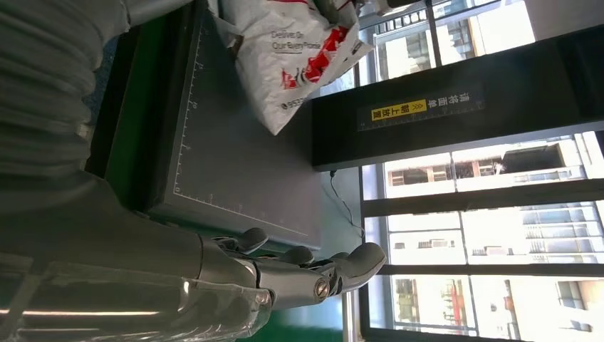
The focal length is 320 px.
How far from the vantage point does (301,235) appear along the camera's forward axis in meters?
0.514

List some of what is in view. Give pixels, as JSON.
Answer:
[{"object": "plate", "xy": [236, 164]}, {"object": "package", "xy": [292, 58]}]
